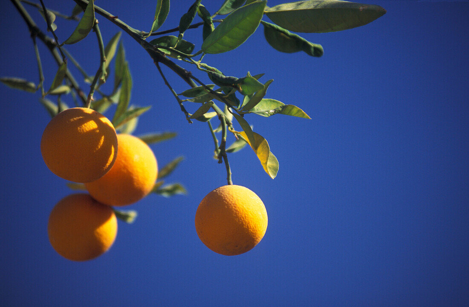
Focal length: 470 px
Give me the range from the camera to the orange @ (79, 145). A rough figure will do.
16 inches

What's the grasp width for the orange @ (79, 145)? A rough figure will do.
3 inches

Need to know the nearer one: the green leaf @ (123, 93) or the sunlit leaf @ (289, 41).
the sunlit leaf

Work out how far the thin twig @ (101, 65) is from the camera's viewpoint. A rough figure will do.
18 inches

